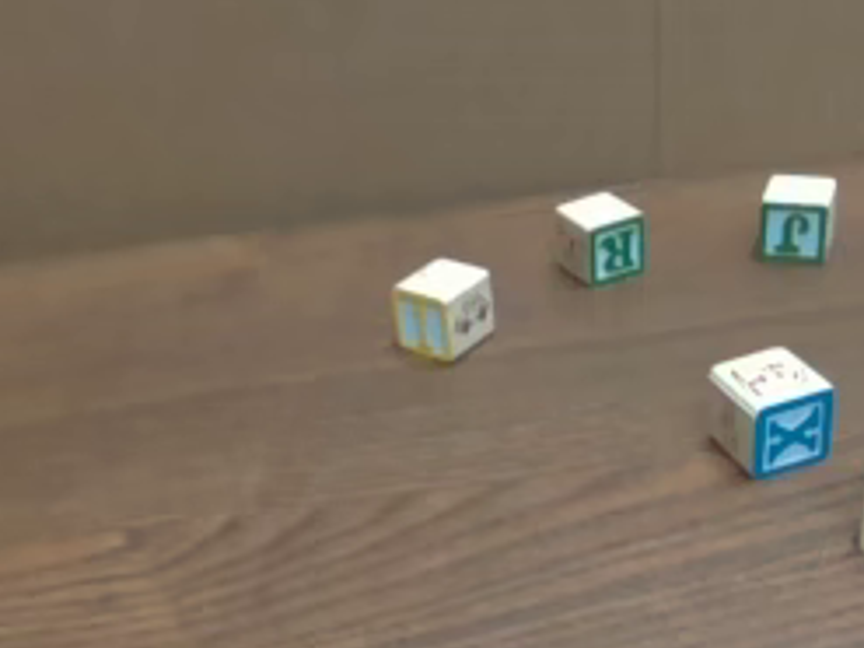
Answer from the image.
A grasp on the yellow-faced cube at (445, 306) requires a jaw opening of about 3.9 cm.
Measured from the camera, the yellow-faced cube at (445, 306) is 46.2 cm away.
